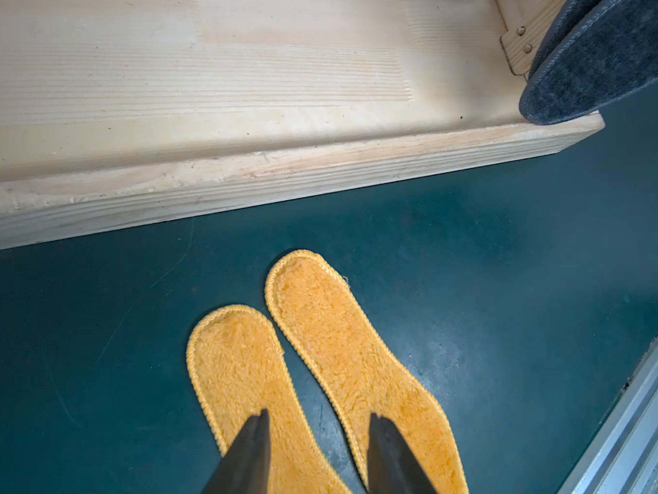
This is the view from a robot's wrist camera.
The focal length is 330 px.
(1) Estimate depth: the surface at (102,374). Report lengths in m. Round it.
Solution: 0.19 m
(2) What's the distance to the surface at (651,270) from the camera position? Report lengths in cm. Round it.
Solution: 41 cm
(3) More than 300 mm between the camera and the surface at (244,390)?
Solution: No
